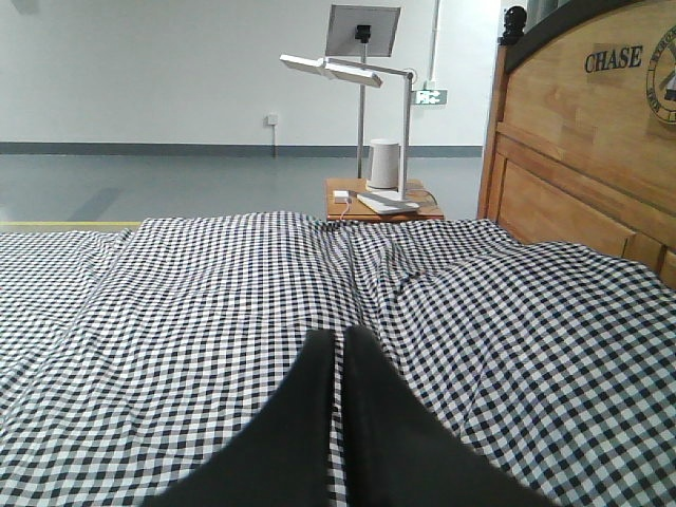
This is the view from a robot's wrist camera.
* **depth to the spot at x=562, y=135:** 1.127 m
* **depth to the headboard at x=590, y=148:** 1.020 m
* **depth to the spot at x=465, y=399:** 0.742 m
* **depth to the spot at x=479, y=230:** 1.453 m
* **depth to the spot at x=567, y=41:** 1.081 m
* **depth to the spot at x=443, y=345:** 0.842 m
